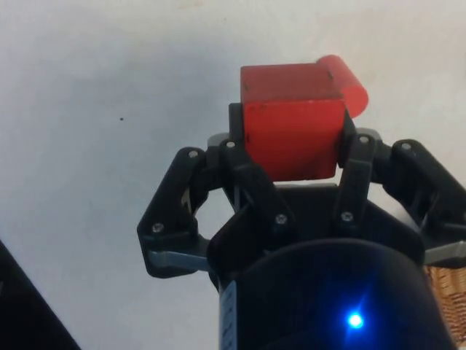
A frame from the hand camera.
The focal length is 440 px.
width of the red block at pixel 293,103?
42 millimeters.

